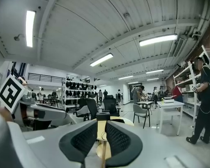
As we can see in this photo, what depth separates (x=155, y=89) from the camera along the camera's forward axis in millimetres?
3964

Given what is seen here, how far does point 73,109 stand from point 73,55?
2.629 meters

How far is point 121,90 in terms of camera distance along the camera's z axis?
4879 millimetres

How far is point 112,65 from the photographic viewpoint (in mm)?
3732

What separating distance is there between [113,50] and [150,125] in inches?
122.54

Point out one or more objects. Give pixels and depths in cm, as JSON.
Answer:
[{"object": "table", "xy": [102, 132], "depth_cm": 51.0}]

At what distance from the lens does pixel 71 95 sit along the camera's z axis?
2.690 m

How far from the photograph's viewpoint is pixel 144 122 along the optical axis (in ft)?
4.667

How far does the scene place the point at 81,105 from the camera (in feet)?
8.598

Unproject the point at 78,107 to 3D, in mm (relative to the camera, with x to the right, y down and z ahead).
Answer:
(-1337, 1177, 2796)

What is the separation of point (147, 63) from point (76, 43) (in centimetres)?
377.4

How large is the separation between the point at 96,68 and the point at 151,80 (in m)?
4.563

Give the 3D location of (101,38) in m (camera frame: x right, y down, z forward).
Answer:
(-0.096, -1.486, 1.800)

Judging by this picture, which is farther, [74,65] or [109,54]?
[74,65]

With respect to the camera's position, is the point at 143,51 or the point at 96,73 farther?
the point at 96,73

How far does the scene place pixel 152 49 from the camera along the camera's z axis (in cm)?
212.6

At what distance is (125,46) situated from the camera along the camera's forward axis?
7.235 feet
